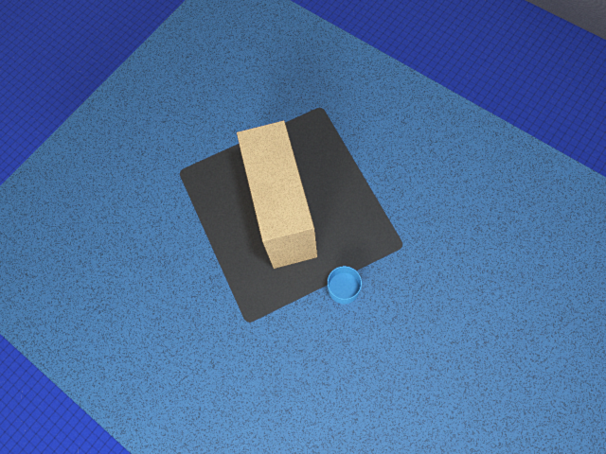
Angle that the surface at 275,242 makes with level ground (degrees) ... 89°
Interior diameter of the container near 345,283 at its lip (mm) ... 61 mm
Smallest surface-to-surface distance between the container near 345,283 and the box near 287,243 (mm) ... 50 mm
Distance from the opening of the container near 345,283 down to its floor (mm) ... 42 mm
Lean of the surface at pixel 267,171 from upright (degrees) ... 90°
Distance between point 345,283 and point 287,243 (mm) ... 168 mm
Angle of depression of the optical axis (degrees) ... 70°
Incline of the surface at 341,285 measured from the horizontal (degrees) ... 0°
